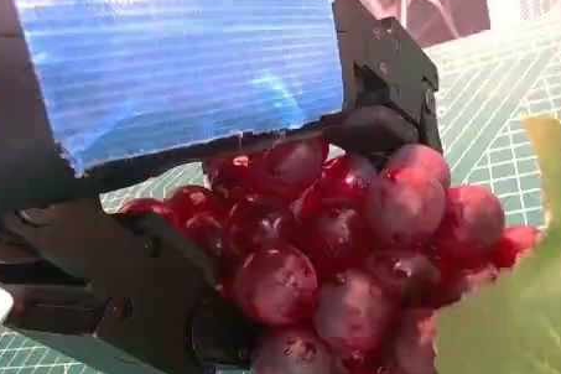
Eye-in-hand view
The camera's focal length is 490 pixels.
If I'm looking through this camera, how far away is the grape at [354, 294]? 10.9 cm.
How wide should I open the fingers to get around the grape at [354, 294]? 1.7 cm.
